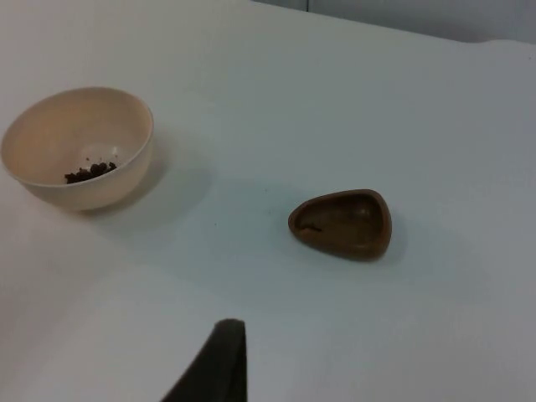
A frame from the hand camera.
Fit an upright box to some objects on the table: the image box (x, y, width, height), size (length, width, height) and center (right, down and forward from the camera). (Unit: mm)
brown wooden dish: [288, 189, 104, 71]; [90, 67, 26]; [69, 21, 476] mm

